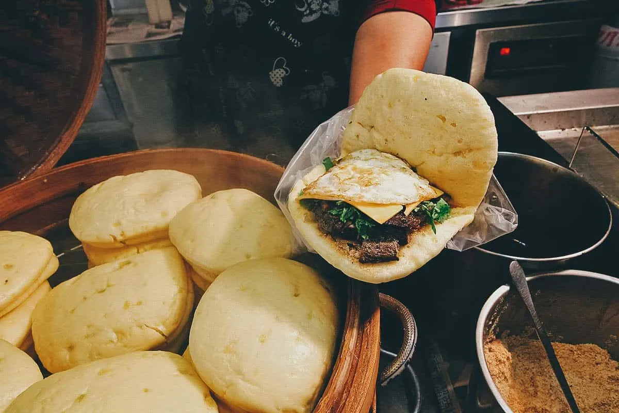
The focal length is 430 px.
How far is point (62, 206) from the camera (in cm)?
44.7
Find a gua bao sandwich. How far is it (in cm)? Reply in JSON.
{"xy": [399, 176], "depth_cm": 31.5}
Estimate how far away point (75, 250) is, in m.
0.45
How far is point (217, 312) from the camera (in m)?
0.29
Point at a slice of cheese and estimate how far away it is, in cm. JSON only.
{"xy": [377, 210], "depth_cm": 29.3}
